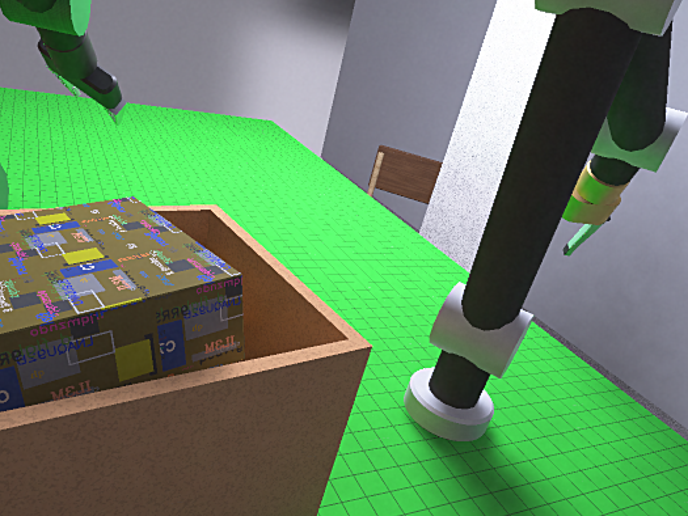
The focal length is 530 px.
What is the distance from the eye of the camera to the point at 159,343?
1.015 ft

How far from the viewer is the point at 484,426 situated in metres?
0.648

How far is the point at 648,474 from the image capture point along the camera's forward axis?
682 millimetres

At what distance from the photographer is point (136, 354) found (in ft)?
0.991

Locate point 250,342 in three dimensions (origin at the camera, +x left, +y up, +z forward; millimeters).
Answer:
(88, -80, 493)

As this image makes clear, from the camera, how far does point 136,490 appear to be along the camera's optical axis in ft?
0.996

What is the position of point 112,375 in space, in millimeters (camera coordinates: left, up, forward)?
(135, -68, 296)

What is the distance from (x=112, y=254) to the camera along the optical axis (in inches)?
13.82

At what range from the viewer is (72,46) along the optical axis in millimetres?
730

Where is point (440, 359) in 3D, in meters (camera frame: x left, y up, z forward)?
(-0.117, -0.125, 0.654)

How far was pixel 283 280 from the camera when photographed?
1.445 feet

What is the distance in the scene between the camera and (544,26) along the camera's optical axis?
1524mm
